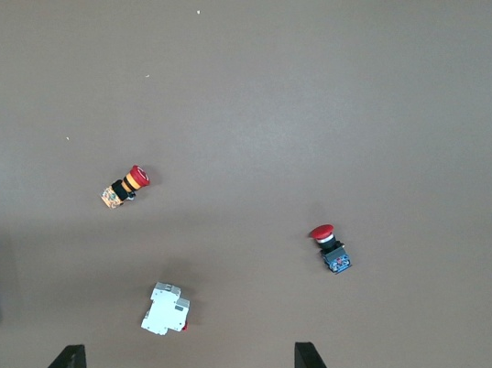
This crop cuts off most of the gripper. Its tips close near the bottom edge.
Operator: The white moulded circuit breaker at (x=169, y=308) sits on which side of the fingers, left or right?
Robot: From the hand's current position, the white moulded circuit breaker at (x=169, y=308) is to the left.
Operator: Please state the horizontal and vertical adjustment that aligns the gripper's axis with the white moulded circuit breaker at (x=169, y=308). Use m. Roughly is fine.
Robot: The alignment correction needed for the white moulded circuit breaker at (x=169, y=308) in the end effector's frame is 0.06 m to the left and 0.13 m down.
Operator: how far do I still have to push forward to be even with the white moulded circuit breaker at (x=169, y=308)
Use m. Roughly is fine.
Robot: In the pointing direction, the distance still to close between the jaws and the white moulded circuit breaker at (x=169, y=308) is 0.41 m.
